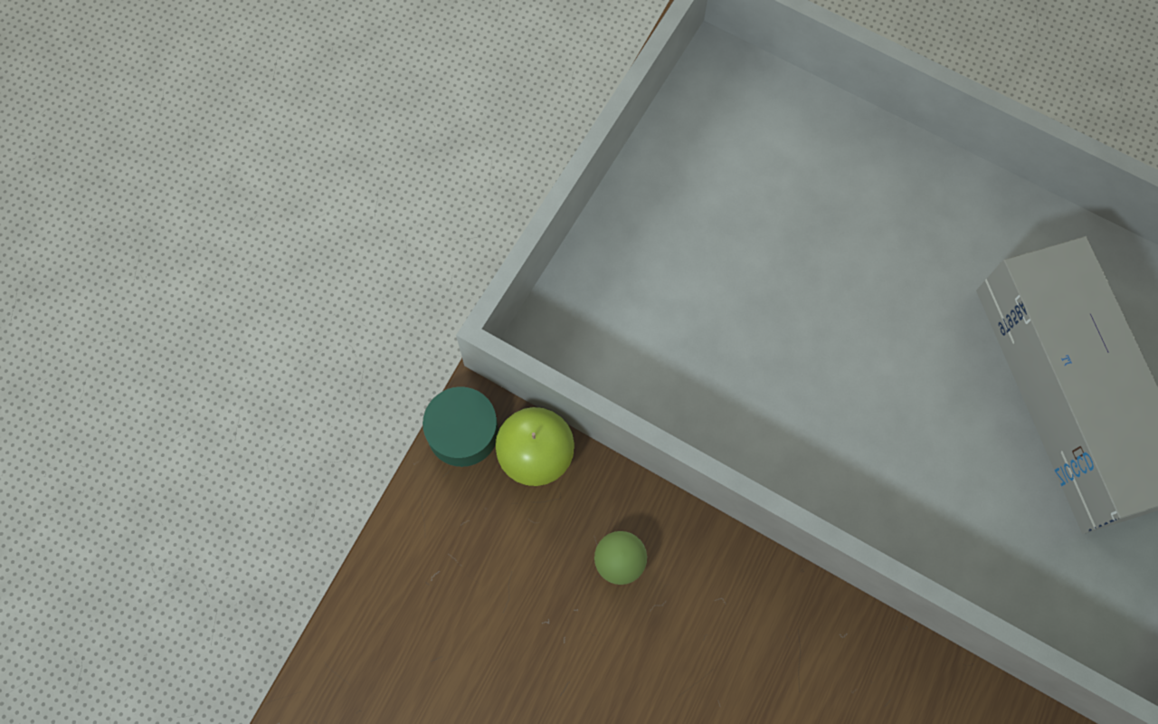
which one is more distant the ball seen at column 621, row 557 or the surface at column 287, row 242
The surface at column 287, row 242.
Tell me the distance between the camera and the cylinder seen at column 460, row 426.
~35.9 in.
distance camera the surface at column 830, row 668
~34.9 in.
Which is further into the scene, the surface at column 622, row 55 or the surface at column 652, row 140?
The surface at column 622, row 55.
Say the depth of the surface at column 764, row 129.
~40.3 in.
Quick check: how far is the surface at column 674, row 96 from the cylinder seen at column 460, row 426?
~14.0 in.
